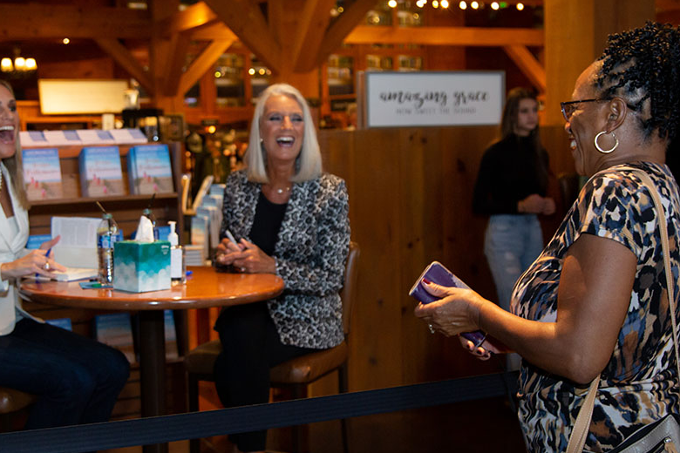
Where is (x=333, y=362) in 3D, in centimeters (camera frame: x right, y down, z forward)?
(-2, 50, 300)

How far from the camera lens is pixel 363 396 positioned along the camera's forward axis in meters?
1.93

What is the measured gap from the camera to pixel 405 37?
1326 cm

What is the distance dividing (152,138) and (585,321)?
3229mm

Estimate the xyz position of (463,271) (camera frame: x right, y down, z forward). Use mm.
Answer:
(646, 235, 4353)

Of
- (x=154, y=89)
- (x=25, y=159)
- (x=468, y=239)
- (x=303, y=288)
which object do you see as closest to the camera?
(x=303, y=288)

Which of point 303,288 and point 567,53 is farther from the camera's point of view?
point 567,53

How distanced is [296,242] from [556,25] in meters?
2.05

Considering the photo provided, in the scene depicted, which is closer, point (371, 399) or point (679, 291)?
point (679, 291)

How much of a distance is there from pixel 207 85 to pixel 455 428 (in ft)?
38.1

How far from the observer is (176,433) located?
5.95 ft

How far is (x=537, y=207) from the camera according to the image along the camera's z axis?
13.2ft

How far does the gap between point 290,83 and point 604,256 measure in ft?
26.5

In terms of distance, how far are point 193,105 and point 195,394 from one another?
39.7 ft

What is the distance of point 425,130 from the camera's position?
13.8 feet

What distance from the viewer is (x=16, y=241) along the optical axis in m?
2.88

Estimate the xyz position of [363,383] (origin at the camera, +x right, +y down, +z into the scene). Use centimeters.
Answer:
(12, 79, 416)

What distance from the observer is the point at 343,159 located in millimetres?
4021

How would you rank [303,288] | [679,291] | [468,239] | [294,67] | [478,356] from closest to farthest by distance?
[679,291] < [478,356] < [303,288] < [468,239] < [294,67]

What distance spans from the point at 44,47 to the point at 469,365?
39.6 ft

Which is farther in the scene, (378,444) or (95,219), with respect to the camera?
(378,444)

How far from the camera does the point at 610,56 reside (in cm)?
152

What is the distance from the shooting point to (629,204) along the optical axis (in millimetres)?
1396
